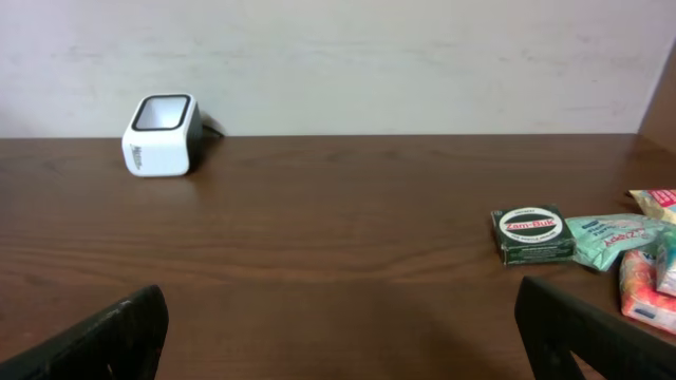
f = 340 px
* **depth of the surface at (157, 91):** 581 mm.
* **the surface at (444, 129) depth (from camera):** 619 mm.
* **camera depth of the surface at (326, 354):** 261 mm.
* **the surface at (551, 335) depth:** 81 mm.
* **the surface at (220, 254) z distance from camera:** 356 mm.
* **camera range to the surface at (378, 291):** 312 mm.
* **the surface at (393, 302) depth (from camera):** 301 mm.
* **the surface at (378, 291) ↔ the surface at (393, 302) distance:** 17 mm.
